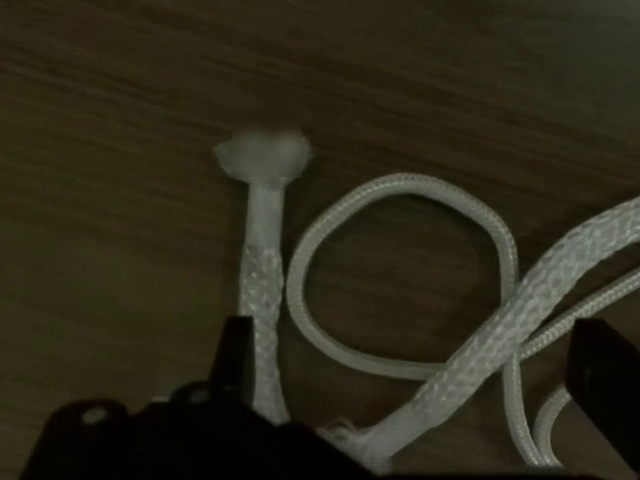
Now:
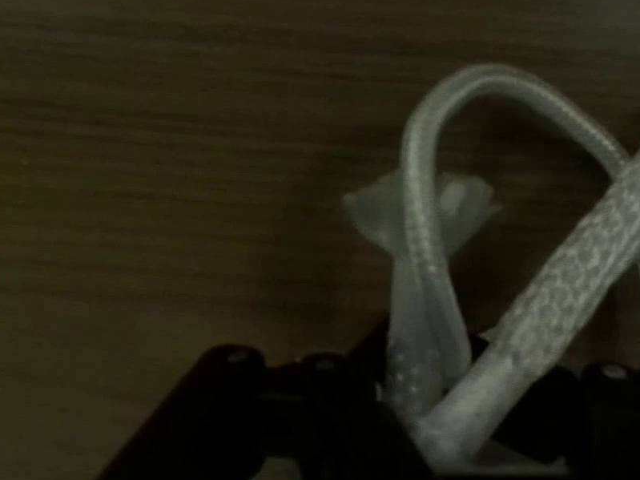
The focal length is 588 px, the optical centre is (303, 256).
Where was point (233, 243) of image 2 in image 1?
[159, 195]
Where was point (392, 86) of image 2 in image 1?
[312, 92]
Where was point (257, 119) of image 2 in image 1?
[196, 97]
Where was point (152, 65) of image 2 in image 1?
[112, 31]
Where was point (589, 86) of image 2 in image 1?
[463, 124]
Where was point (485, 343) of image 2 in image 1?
on the gripper
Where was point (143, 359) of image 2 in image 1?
[67, 279]
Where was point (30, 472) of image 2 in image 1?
out of view
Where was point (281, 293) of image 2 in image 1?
[193, 243]
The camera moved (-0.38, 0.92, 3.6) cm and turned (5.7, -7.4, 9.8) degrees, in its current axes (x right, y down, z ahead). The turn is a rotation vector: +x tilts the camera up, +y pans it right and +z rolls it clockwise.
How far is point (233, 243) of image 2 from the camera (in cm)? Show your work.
Same point in image 1: (159, 195)
Lens distortion: small
Corrected for the turn = (159, 195) rotated by (-5.7, 7.4, -9.8) degrees = (234, 273)
Shift in y = 273 - 243 = 30 px
Pixels from centre = 273 - 256 = 17 px
Depth = (focal length * move down - pixels from centre * move ahead) / shift = (588 * 0.92 - 17 * 3.6) / 30 = (540.96 - 61.2) / 30 = 479.76 / 30 = 16.0 cm
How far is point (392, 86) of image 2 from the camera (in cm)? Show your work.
Same point in image 1: (312, 92)
Lens distortion: small
Corrected for the turn = (312, 92) rotated by (-5.7, 7.4, -9.8) degrees = (364, 147)
Shift in y = 147 - 86 = 61 px
Pixels from centre = 147 - 256 = -109 px
Depth = (focal length * move down - pixels from centre * move ahead) / shift = (588 * 0.92 - (-109) * 3.6) / 61 = (540.96 - (-392.4)) / 61 = 933.36 / 61 = 15.3 cm
